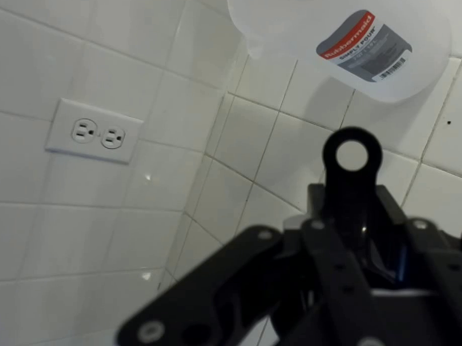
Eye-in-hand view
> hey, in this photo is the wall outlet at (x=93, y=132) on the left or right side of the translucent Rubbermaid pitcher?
Left.
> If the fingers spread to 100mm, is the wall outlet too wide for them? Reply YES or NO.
NO.
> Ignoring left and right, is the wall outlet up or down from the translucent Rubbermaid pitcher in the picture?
Down.
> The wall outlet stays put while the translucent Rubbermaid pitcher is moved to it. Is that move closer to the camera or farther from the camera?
Farther.
